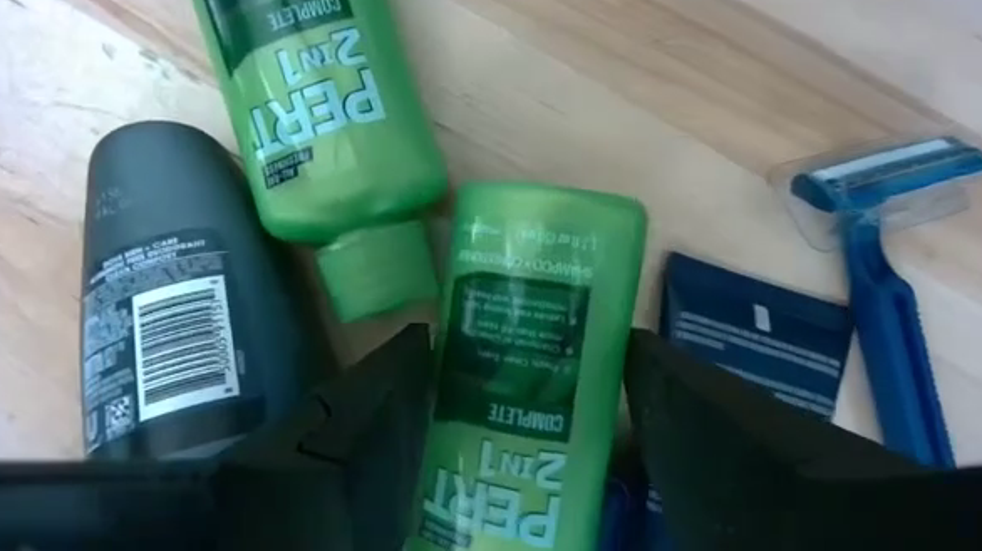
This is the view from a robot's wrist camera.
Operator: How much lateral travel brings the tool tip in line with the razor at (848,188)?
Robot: 68mm right
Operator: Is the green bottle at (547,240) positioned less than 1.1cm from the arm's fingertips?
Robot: no
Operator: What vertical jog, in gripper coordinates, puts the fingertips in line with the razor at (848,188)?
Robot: 30mm up
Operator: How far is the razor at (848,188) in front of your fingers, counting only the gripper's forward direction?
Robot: 15mm
